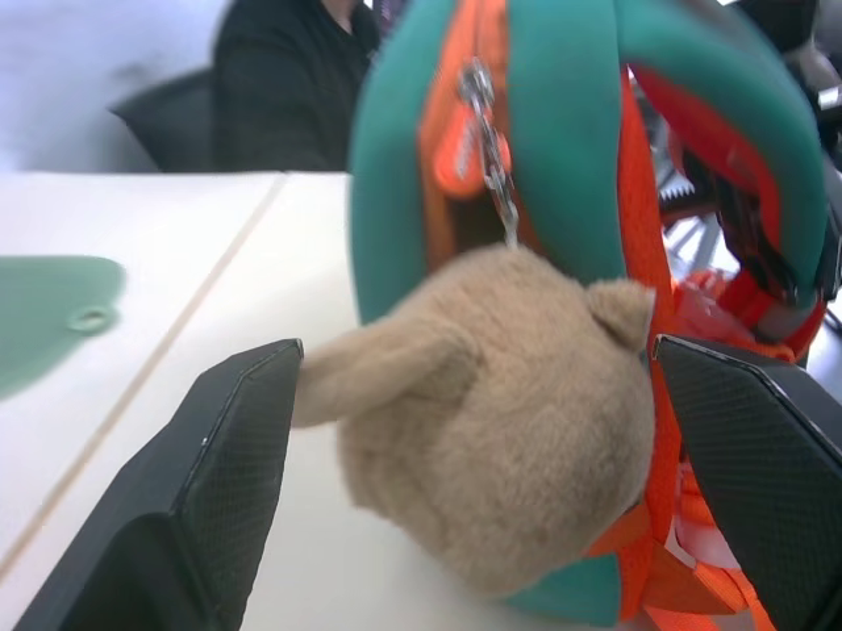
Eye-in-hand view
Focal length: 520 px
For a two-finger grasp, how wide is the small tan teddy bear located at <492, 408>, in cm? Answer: Approximately 7.1 cm.
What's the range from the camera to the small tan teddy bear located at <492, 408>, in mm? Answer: Approximately 100 mm.
